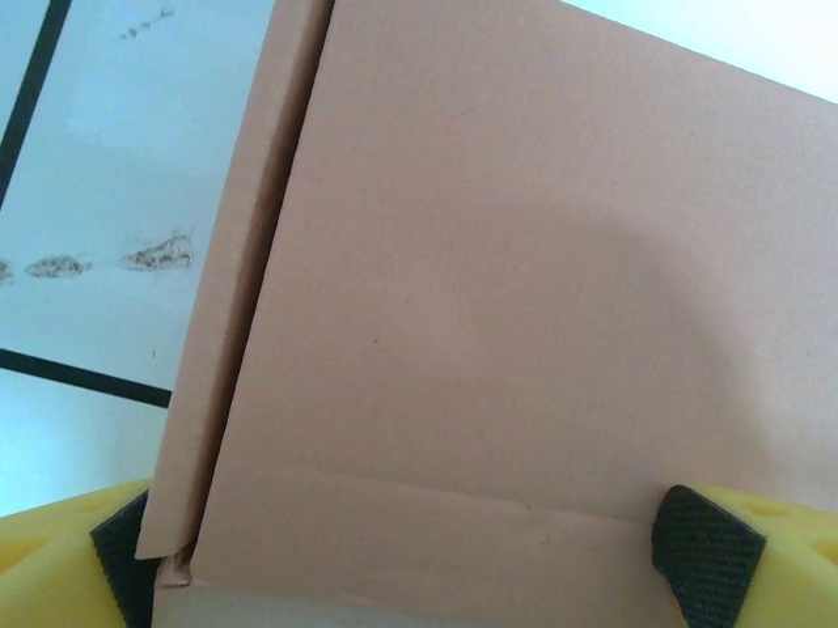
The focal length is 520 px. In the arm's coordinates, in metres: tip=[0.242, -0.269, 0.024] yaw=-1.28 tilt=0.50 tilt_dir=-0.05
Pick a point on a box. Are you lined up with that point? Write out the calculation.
Box: pixel (537, 301)
Where the gripper would land: (424, 505)
Offset right in the image ≈ 0.017 m
Offset up in the image ≈ 0.037 m
Image right, in the arm's axes = (cos(yaw), sin(yaw)) = (cos(-1.28), sin(-1.28)) = (0.287, -0.958)
Image up, in the arm's axes = (-sin(yaw), cos(yaw)) = (0.958, 0.287)
Move = offset right × image right + offset up × image up = 0.017 × (0.287, -0.958) + 0.037 × (0.958, 0.287) = (0.040, -0.006) m
New position = tip + move = (0.242, -0.269) + (0.040, -0.006) = (0.282, -0.275) m
Length of the move = √(0.040² + (-0.006)²) = 0.040 m
Lined up (within 0.02 m)? 0.040 ≥ 0.02, so no
